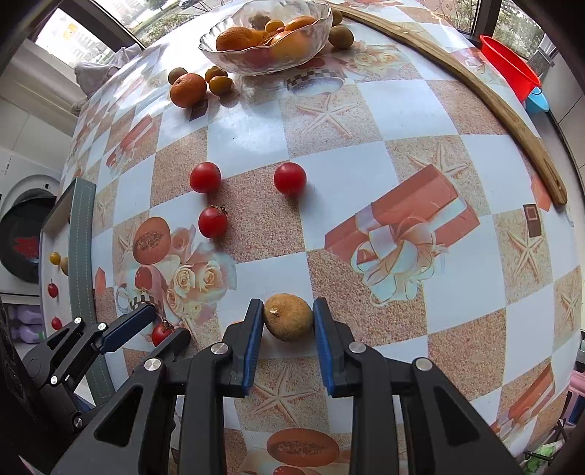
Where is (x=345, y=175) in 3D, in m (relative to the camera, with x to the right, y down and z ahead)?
(0.037, -0.047, 0.133)

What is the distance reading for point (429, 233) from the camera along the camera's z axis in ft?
0.38

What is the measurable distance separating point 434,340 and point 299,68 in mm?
239

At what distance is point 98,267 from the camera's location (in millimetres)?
192

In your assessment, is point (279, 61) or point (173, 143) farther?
point (173, 143)

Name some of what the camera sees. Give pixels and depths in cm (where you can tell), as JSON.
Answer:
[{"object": "washing machine", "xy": [22, 234]}, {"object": "glossy checkered tablecloth", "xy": [384, 121], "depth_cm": 13.1}]

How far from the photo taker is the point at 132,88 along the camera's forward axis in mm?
243

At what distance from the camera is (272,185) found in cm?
14.6

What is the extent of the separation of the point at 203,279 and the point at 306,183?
0.10 meters

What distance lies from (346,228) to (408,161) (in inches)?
2.50

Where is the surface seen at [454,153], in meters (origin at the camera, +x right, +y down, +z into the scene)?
(0.118, -0.068, 0.115)

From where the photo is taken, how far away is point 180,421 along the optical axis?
140 mm

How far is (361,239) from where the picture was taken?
0.13 meters

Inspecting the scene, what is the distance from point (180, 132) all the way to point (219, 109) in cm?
4.6

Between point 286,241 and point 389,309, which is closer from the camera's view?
point 389,309

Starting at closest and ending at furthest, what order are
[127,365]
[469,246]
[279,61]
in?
[469,246] < [279,61] < [127,365]

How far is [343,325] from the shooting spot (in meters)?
0.10

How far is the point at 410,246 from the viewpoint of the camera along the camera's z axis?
11.8cm
